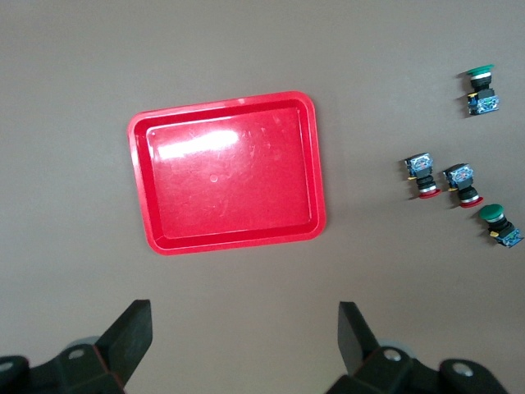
the red tray_width (cm): 33
the red tray depth (from camera) (cm): 59
